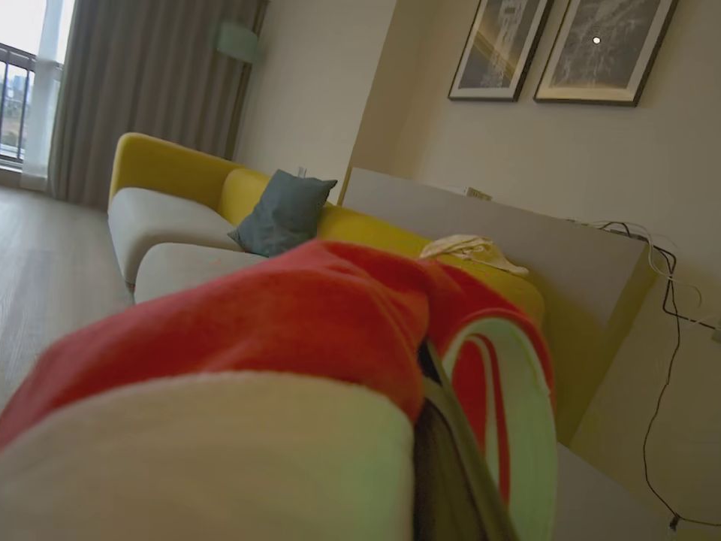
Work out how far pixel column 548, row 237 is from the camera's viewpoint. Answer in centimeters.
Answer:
Looks like 110.7 centimeters.
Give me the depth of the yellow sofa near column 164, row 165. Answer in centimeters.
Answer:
It's about 245.5 centimeters away.
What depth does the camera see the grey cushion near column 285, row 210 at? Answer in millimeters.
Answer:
It's about 1616 millimeters away.
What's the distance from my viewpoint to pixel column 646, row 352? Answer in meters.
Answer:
Close to 1.078 meters.
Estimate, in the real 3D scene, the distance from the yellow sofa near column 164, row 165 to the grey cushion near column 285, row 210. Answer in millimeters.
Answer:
Straight line: 1315 millimeters.
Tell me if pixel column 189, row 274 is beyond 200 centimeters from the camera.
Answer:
no
